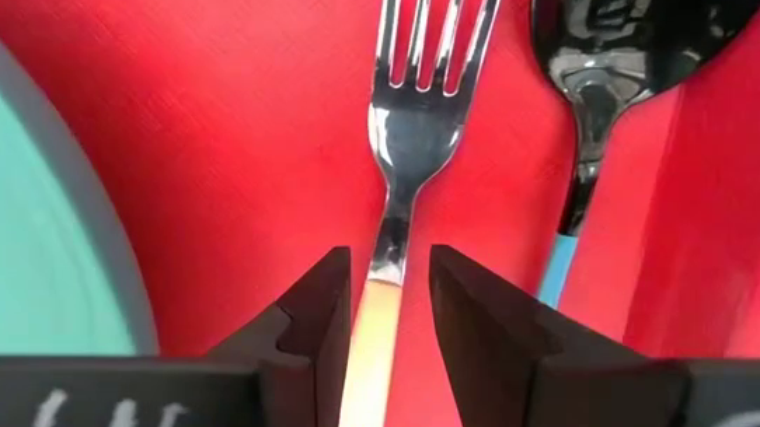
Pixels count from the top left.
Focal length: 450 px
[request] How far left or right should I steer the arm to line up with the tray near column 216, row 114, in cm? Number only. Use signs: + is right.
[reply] -4.3
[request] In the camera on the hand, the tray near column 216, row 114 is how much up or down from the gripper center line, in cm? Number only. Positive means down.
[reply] -3.2
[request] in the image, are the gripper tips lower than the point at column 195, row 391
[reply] no
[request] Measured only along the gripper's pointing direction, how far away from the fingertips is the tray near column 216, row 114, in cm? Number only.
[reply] 1.9
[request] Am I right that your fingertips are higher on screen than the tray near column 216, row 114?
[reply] no
